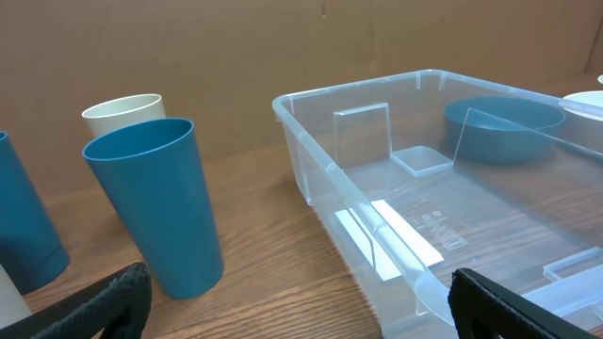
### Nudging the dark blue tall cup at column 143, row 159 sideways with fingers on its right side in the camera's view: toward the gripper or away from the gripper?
away from the gripper

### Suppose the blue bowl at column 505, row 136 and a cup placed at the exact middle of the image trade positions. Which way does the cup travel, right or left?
right

